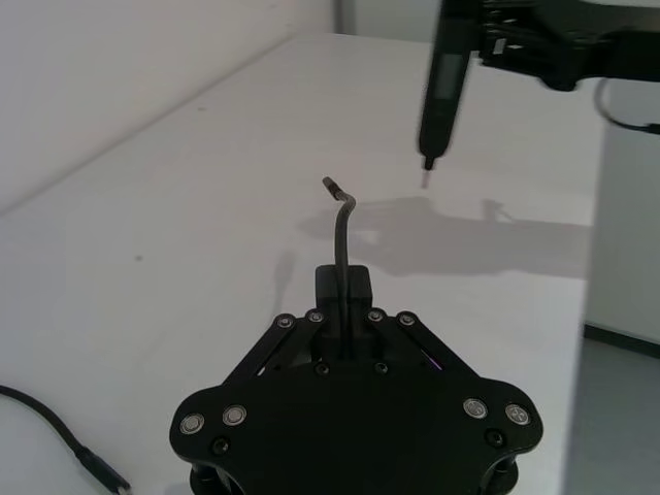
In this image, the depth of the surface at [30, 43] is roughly 14.9 inches.
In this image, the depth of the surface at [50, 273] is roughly 13.1 inches.
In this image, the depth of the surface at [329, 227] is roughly 13.9 inches.
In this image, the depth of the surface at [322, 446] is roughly 3.6 inches.
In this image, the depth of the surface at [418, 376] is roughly 4.3 inches.
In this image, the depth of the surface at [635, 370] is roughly 42.6 inches.
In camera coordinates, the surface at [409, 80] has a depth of 22.2 inches.
